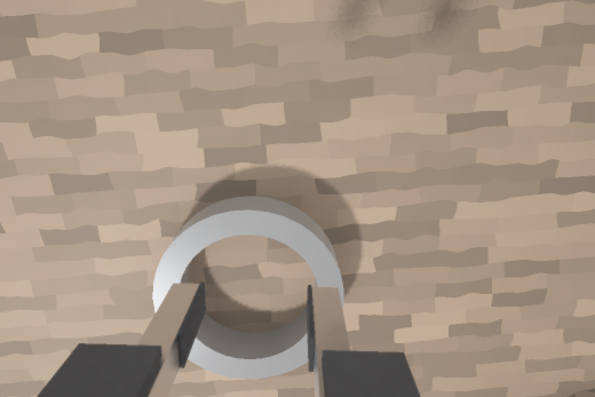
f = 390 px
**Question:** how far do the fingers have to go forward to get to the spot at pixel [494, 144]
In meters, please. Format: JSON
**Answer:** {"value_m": 0.111}

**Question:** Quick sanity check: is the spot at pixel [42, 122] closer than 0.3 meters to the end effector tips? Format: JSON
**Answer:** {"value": true}

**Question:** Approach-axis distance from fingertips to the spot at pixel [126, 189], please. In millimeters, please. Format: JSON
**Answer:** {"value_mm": 105}

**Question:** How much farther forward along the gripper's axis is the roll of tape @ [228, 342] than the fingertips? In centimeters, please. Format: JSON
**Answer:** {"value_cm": 9.1}

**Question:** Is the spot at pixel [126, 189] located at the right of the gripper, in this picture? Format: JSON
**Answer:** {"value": false}

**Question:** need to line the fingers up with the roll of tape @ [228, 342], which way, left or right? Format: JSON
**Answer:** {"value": "left"}

